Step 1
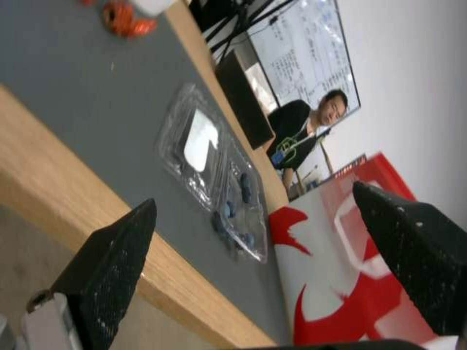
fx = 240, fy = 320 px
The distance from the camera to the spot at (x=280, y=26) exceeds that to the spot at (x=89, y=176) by 85.9 in.
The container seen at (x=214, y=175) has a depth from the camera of 14.1 in.
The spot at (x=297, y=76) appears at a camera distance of 105.1 in.
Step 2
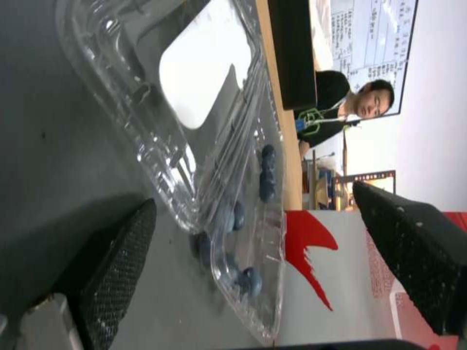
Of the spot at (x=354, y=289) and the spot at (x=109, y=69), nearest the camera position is the spot at (x=109, y=69).
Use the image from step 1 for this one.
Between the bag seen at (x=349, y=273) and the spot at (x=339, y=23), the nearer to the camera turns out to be the bag seen at (x=349, y=273).
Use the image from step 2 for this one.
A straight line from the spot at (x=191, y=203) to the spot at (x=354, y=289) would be 11.3 in long.
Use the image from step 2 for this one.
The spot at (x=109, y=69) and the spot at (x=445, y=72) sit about 122.5 in from each other.
